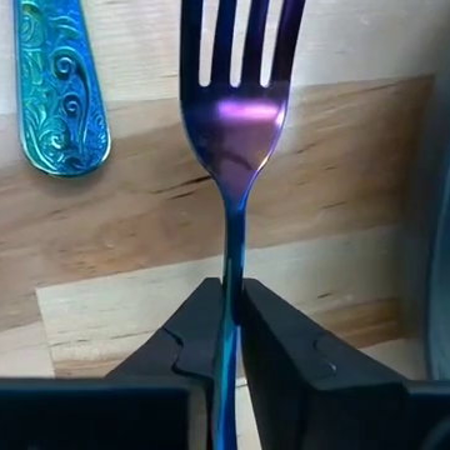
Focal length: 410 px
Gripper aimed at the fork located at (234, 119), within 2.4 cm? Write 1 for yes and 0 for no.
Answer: 0
